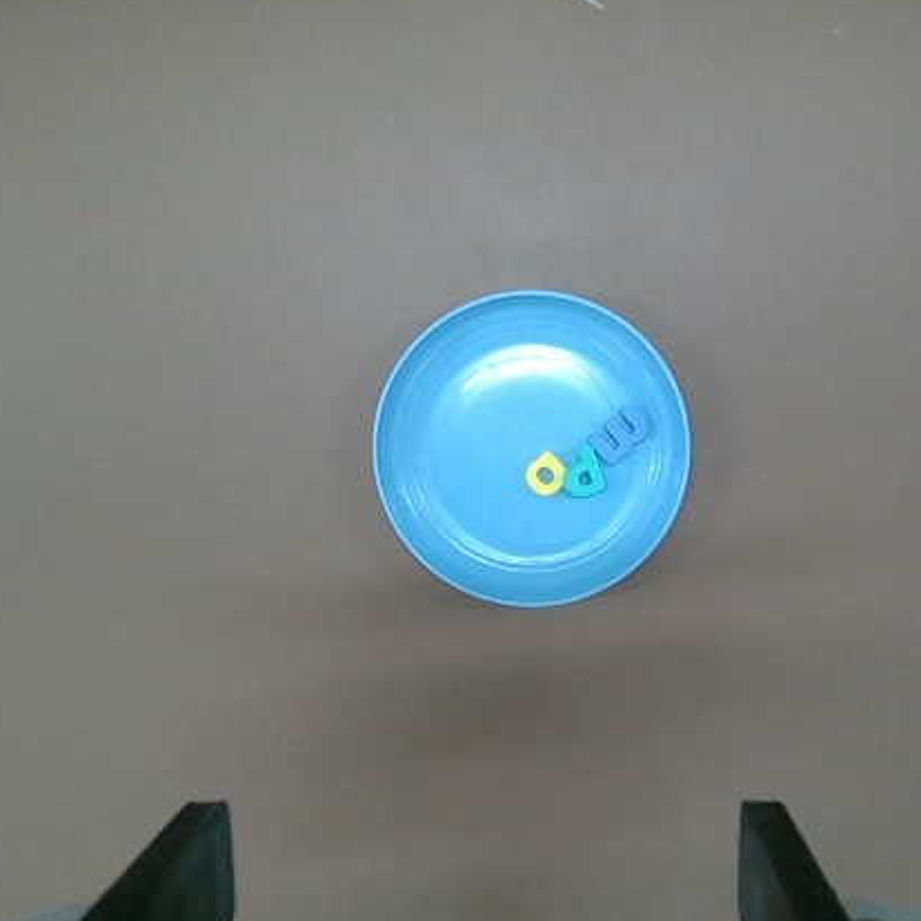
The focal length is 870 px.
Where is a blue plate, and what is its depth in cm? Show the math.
Location: (532, 423)
Edge pixels: (374, 449), (690, 449)
Span in pixels = 690 − 374 = 316 px
Real span ≈ 19.7 cm
Depth = focal length × real span / span in pixels = 870 × 19.7 / 316 = 54.2 cm
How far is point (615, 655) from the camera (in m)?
0.583
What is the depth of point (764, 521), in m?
0.572
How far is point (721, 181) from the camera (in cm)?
54.2
